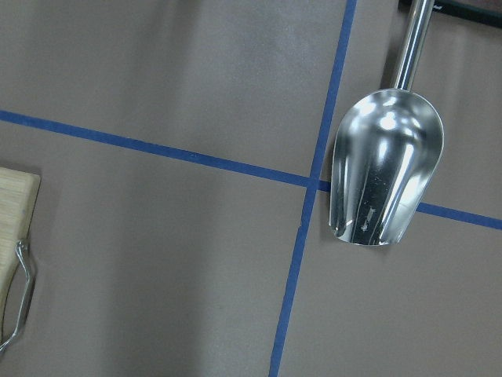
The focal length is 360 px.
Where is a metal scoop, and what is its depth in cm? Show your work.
Location: (389, 137)
Edge pixels: (355, 104), (442, 146)
Apparent size = √((442 - 355)² + (146 - 104)²) = 97 px
Real size ≈ 8.5 cm
Distance from the camera = focal length · real size / apparent size = 360 · 8.5 / 97 = 31.5 cm
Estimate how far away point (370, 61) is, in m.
0.37
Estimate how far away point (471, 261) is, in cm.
36.3
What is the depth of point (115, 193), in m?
0.35
